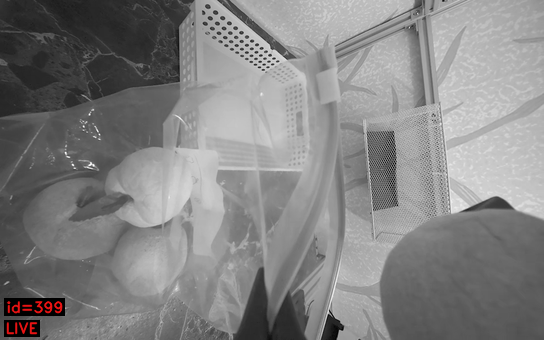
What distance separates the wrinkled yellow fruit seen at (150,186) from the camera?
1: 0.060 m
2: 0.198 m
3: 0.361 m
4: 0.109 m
2
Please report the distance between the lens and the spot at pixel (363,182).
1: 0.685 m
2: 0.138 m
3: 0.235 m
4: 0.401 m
1
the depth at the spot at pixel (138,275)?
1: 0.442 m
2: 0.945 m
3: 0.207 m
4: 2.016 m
3
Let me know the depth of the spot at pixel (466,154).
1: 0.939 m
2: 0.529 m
2
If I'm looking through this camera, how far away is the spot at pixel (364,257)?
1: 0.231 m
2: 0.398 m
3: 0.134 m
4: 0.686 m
4
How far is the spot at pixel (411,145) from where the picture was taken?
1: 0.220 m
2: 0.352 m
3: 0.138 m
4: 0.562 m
4
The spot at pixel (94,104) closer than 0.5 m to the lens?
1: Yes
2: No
1
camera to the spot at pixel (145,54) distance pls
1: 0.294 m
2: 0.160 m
1
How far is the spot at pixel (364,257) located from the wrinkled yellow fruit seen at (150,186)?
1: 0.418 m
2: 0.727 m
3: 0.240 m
2
